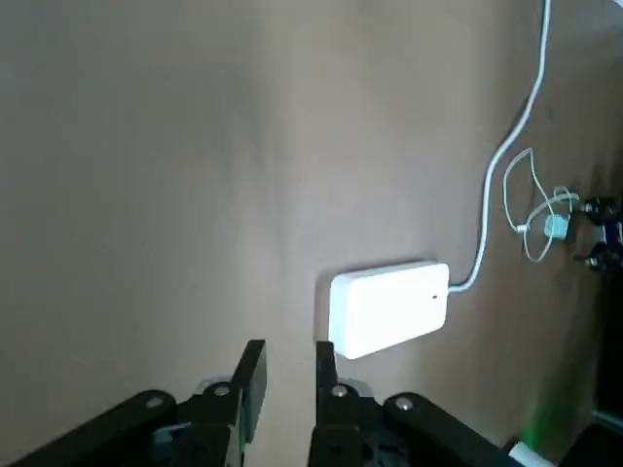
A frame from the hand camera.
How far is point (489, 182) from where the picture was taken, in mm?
About 578 millimetres
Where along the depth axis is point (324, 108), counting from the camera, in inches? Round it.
About 14 inches
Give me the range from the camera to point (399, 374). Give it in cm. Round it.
About 50 centimetres
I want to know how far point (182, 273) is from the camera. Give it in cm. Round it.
About 30 centimetres
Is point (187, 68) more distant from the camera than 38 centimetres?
No
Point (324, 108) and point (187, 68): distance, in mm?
About 136 millimetres
